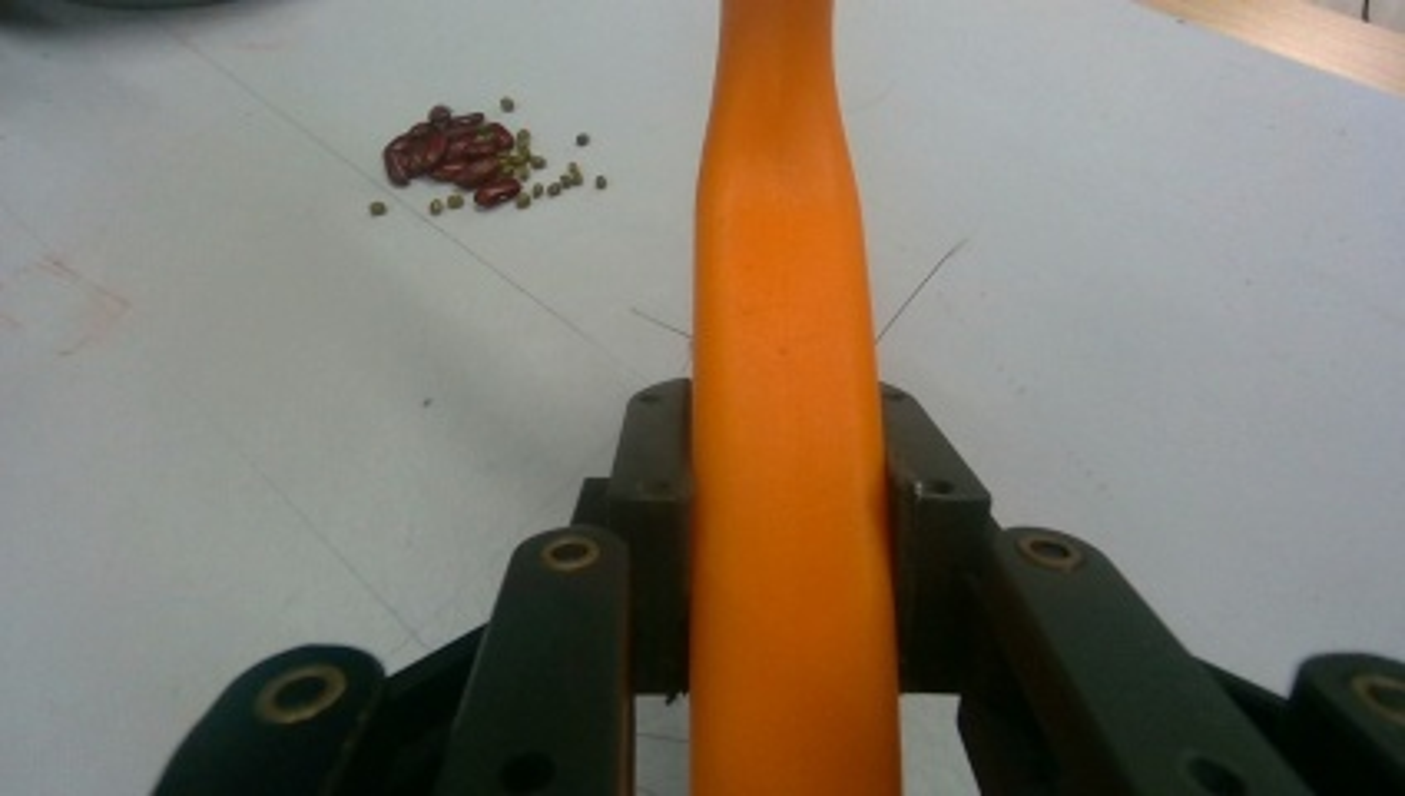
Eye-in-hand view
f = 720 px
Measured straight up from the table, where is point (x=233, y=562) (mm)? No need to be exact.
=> about 0mm
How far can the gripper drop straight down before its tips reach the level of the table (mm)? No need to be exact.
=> about 82mm
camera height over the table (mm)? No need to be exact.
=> about 181mm
